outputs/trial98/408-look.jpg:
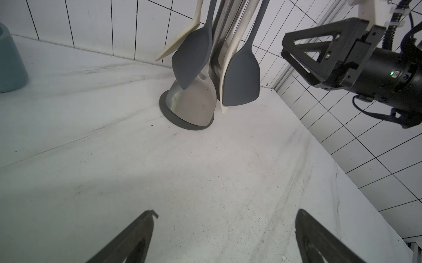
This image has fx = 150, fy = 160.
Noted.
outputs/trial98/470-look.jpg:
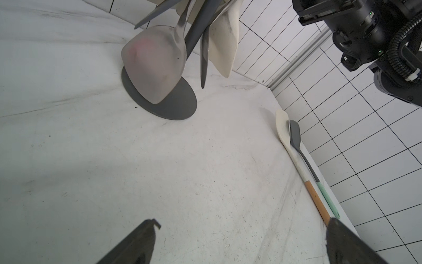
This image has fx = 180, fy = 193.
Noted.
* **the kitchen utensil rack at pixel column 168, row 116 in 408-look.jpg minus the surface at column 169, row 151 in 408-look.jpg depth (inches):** 1.9
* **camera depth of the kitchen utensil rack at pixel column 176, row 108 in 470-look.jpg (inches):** 13.3
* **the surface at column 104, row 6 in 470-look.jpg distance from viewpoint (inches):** 15.7
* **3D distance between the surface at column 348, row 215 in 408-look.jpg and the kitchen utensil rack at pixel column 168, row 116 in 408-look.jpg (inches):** 20.3
